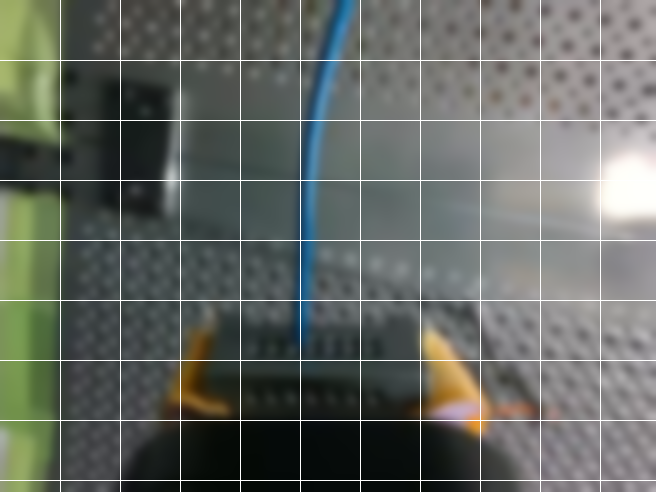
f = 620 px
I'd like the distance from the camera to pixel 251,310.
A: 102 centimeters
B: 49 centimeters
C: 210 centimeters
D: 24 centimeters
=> B
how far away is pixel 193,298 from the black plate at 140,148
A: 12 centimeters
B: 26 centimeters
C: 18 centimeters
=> A
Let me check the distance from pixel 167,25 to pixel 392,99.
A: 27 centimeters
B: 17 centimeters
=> B
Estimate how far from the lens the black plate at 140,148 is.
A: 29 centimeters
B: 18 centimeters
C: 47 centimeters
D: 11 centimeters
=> C
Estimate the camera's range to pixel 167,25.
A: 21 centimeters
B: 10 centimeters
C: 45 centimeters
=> C
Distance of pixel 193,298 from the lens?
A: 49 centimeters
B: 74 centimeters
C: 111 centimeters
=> A
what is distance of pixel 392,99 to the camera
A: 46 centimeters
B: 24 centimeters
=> A
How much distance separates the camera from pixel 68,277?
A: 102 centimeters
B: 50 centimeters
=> B
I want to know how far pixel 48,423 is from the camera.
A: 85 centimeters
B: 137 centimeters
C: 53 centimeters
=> C
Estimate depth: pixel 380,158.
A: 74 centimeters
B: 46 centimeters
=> B
